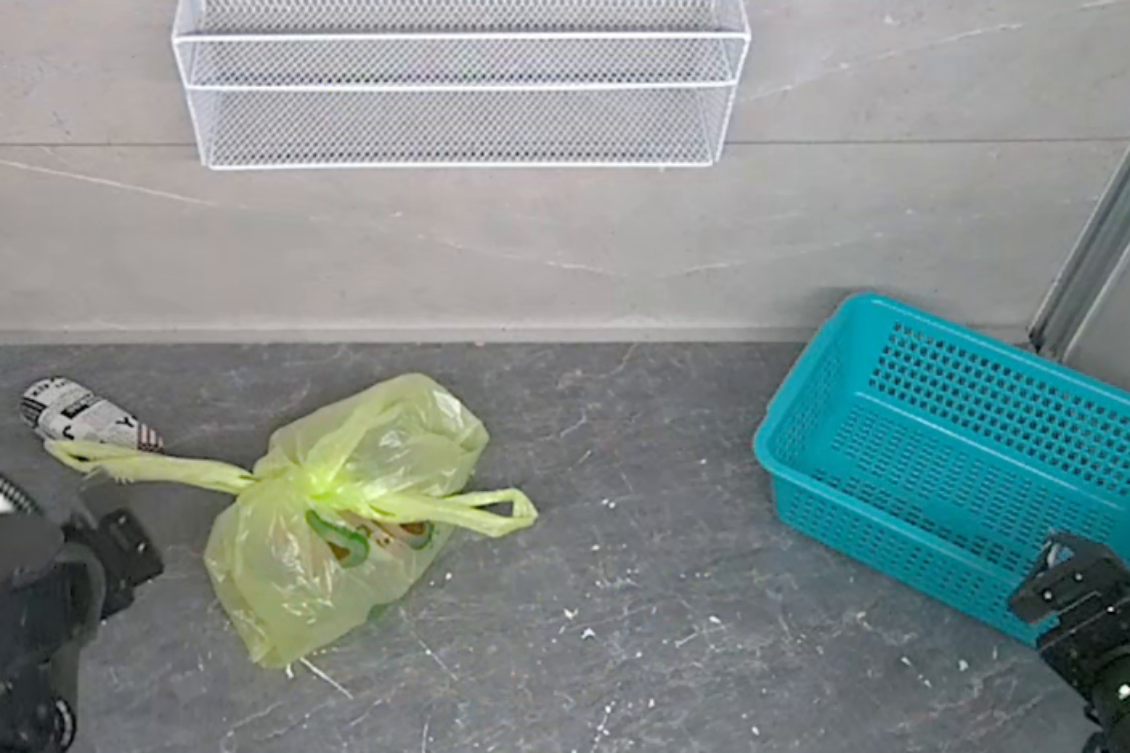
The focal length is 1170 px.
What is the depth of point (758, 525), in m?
1.08
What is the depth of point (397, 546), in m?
0.98
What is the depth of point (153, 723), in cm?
96.2
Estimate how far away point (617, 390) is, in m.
1.19
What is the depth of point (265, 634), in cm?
99.6
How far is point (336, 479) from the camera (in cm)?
96.3
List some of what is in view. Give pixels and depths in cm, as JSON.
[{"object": "white wire mesh basket", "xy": [597, 73], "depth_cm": 90.1}]
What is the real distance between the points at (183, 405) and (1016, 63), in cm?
83.2
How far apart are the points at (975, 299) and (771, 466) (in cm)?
42.1
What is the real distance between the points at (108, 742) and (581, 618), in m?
0.41
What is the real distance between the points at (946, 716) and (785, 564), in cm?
18.2
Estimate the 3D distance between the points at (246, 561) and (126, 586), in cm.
26.8
